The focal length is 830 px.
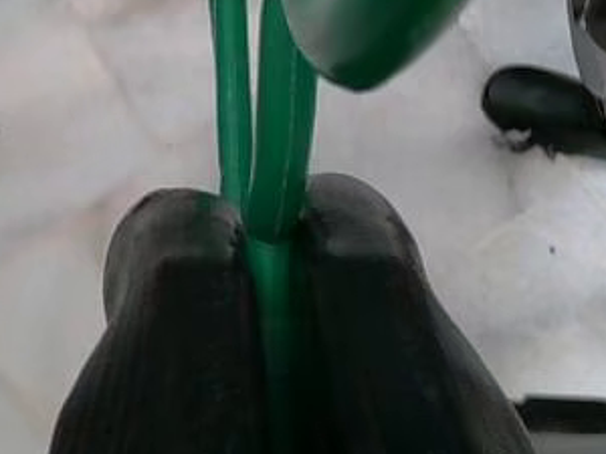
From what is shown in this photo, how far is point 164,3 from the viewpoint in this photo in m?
0.82

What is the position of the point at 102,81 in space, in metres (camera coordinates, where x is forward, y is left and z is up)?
(0.815, 0.205, 0.149)

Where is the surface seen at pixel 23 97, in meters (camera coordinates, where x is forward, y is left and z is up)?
(0.817, 0.289, 0.134)

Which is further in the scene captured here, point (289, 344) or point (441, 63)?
point (441, 63)

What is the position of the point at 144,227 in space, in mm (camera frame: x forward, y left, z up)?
(81, 16, 0)

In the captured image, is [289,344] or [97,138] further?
[97,138]

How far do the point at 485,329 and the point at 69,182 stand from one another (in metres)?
0.42

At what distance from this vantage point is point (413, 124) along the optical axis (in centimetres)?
78.7

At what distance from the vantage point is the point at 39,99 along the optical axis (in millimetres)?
816

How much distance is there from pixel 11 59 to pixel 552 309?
0.58m

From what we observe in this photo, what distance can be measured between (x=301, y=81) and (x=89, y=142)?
76.3 centimetres

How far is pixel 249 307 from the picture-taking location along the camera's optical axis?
2.77 inches

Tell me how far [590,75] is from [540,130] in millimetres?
250

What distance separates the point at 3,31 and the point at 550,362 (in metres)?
0.63

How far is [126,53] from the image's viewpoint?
0.82 m

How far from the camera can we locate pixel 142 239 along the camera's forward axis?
7.8cm

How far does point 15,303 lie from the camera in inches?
31.33

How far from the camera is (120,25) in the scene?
2.693ft

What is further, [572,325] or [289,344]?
[572,325]

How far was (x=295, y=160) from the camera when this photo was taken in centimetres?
8.2

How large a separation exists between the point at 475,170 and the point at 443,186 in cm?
3.3
